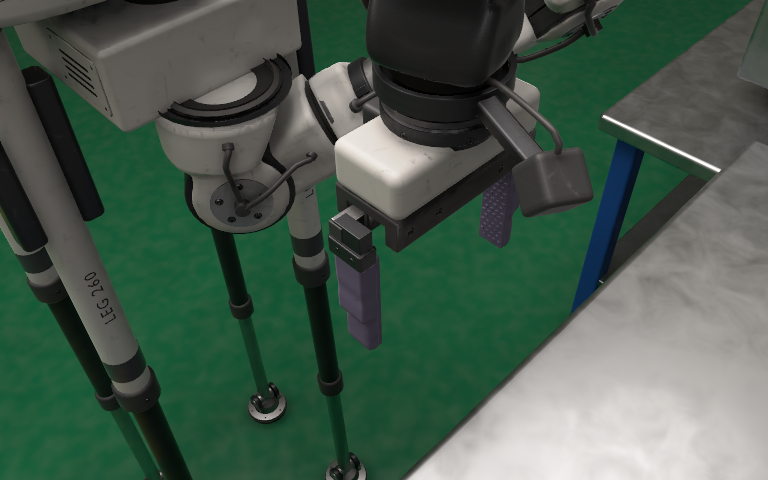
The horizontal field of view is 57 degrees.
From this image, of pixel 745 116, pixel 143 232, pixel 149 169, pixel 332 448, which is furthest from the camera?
pixel 149 169

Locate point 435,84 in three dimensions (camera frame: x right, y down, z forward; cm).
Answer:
(2.3, -7.0, 31.8)

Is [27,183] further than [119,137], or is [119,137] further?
[119,137]

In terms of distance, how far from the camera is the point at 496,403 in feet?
2.674

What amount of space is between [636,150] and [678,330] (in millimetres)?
661

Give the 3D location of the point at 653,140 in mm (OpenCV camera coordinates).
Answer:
(524, -194, 1368)

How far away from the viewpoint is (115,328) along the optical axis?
33.53 inches

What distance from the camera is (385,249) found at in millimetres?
2168

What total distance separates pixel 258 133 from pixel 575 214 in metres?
1.793

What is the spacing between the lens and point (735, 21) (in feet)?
5.504

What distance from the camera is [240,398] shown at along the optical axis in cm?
180.7

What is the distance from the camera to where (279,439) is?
172.3 centimetres

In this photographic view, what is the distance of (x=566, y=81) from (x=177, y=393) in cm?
189.8

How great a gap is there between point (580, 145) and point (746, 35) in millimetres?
900

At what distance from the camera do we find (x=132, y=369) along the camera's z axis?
90.8 cm

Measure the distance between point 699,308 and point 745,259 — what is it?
0.404 feet

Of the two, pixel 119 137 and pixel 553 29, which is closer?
pixel 553 29

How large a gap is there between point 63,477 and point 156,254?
0.727 m

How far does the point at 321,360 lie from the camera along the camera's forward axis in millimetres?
1275

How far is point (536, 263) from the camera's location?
2116 millimetres

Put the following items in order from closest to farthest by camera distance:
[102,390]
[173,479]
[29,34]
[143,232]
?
[29,34] → [173,479] → [102,390] → [143,232]

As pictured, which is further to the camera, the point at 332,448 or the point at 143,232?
the point at 143,232

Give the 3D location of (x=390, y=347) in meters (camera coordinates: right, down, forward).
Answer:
(0.018, 0.292, 1.910)
